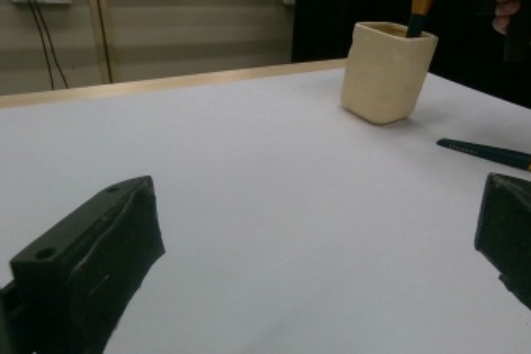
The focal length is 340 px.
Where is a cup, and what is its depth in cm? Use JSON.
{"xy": [387, 61], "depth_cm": 38.7}
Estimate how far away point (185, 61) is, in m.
1.61
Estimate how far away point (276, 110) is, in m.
0.43
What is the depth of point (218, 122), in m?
0.39
